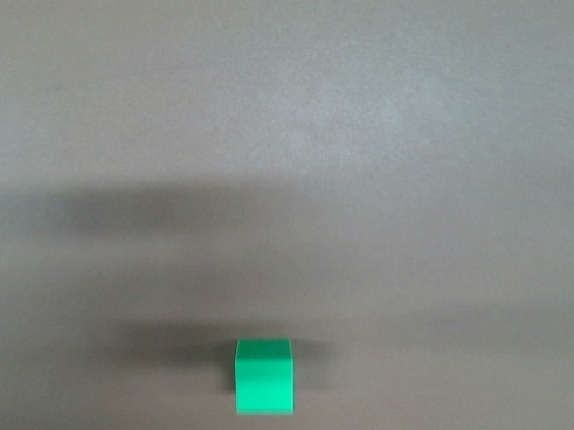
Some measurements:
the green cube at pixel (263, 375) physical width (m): 0.03
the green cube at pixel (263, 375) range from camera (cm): 26
